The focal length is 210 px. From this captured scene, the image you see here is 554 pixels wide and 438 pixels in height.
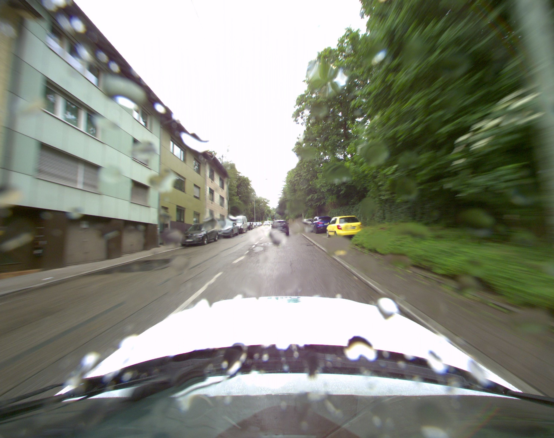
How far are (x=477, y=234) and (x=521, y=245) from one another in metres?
2.21

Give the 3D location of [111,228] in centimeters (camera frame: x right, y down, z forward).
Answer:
(-885, 55, 1080)

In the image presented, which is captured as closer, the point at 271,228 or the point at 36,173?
the point at 36,173

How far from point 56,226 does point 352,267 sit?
11.2m

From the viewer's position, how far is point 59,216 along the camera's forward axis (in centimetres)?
827

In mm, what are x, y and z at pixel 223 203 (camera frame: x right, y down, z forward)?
(-8799, -2161, 31480)

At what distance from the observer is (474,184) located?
3.70 meters

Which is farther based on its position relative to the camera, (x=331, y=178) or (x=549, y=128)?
(x=331, y=178)

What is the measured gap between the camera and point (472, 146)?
3.64 meters

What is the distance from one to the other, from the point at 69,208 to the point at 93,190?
1.72 metres

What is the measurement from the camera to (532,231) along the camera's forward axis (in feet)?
16.7

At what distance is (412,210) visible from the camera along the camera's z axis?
9.85 m

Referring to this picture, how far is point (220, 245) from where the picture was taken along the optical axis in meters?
14.0

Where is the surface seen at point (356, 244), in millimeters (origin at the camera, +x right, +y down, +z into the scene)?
(3431, 1188, 9366)

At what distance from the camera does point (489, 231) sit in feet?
18.4

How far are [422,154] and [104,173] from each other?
13647 mm

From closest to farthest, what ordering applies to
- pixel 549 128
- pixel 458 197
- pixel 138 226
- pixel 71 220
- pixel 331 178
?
1. pixel 549 128
2. pixel 458 197
3. pixel 71 220
4. pixel 138 226
5. pixel 331 178

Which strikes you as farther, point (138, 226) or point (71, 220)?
point (138, 226)

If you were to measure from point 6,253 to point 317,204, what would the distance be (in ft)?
102

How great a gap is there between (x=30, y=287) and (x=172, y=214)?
1147 cm

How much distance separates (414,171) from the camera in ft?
21.7

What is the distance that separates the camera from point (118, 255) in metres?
11.2

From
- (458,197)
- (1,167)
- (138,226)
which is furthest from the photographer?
(138,226)
